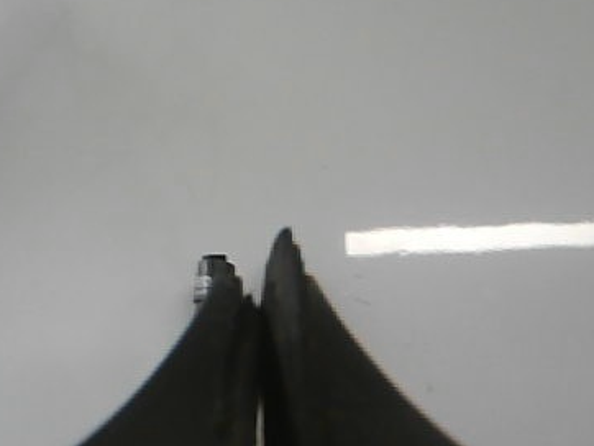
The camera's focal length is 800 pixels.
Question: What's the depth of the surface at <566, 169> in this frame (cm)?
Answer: Approximately 43.6 centimeters.

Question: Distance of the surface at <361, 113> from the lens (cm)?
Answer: Estimated at 44.1 centimeters.

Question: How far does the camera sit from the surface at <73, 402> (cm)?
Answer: About 42.7 centimeters from the camera.

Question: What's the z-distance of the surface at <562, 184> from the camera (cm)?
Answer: 43.6 centimeters.

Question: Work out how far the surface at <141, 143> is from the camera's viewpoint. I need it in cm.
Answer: The depth is 43.9 centimeters.

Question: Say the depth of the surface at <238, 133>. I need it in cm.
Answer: 44.0 centimeters.

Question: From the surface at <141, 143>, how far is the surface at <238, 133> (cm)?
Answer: About 5.4 centimeters.

